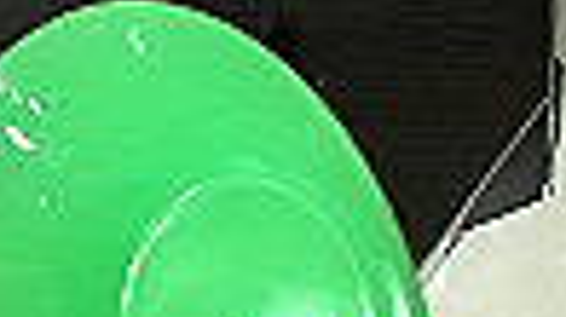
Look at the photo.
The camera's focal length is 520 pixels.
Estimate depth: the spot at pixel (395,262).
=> 4.5 inches
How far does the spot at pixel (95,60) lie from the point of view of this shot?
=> 6.5 inches
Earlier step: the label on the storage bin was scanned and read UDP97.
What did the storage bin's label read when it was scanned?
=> The storage bin's label read UDP97.
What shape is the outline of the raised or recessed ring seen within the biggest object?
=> The ring is rounded, like a circle or an oval.
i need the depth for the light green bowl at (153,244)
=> 7.7 inches
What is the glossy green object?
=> A bowl or similar dish
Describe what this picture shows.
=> A shiny green bowl fills much of a blurry close-up view, with a dark area behind it and a pale surface at the lower right.
